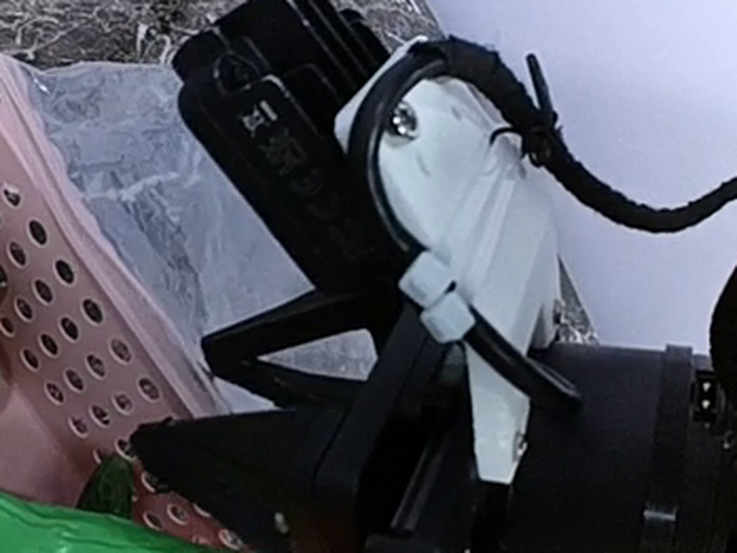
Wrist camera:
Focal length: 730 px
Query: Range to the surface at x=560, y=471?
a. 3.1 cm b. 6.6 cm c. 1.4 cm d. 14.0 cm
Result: d. 14.0 cm
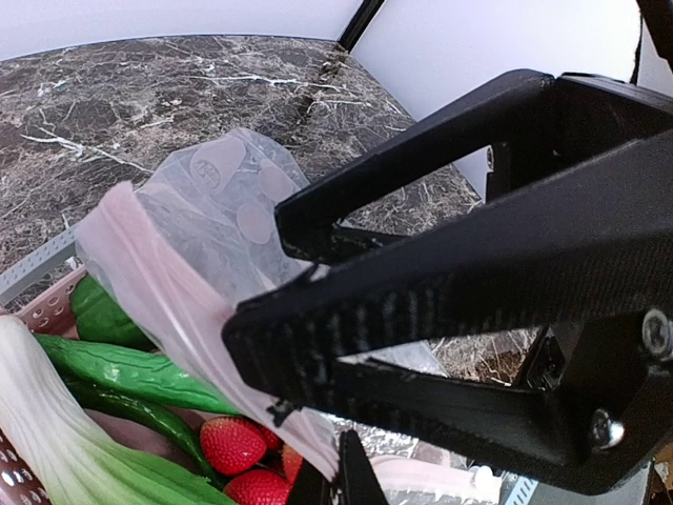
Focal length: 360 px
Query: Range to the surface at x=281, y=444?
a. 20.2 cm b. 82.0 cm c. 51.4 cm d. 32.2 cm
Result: a. 20.2 cm
